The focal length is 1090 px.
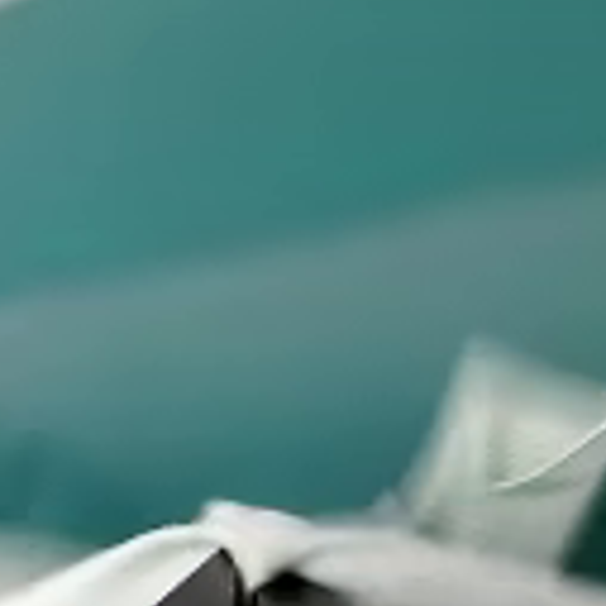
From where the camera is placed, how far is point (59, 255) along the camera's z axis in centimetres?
83.0

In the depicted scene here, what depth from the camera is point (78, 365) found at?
760mm

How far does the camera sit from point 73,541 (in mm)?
680

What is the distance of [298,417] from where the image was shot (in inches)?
25.33

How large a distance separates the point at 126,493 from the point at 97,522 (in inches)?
1.03

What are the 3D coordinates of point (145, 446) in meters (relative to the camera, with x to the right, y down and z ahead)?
(-0.100, 0.091, 0.691)

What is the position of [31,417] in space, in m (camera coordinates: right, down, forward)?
(-0.192, 0.080, 0.757)

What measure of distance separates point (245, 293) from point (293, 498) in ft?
0.501

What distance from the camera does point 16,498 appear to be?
2.378 feet

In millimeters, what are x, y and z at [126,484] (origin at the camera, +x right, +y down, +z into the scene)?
(-112, 115, 683)

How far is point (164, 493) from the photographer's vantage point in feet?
2.180

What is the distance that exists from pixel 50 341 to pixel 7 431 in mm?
74

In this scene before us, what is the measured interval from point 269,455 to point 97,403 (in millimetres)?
152

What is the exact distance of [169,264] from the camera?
2.497ft

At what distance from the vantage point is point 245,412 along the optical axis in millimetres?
664

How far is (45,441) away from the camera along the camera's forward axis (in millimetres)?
739

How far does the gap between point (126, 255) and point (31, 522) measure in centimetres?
20.6
